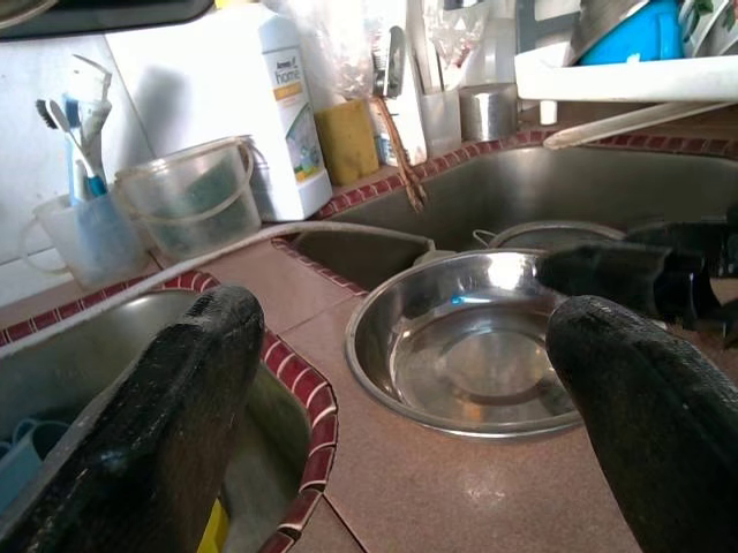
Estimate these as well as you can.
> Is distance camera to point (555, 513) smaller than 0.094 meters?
No.
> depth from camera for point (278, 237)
Approx. 0.472 meters.
